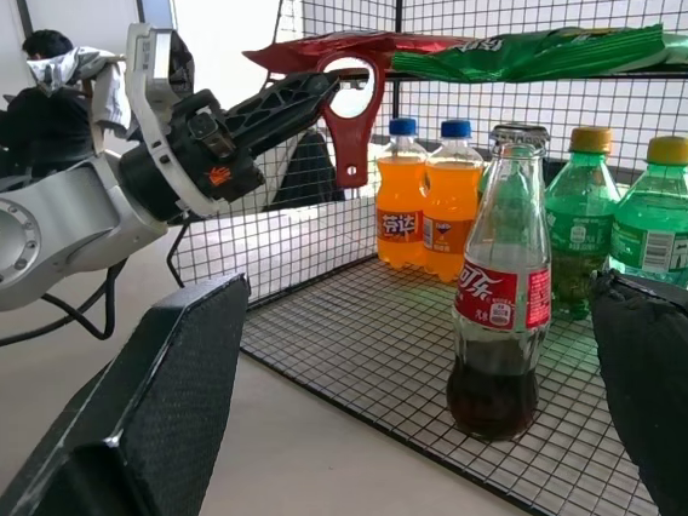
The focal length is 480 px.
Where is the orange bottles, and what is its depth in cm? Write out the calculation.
Location: (417, 211)
Edges: (399, 268), (402, 118)
Span in the image = sqrt((402 - 399)**2 + (268 - 118)**2) = 150 px
Real span ~ 15.7 cm
Depth = focal length * real span / span in the image = 480 * 15.7 / 150 = 50.2 cm
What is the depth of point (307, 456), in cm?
27.9
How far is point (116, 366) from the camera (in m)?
0.07
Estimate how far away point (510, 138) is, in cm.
25.7
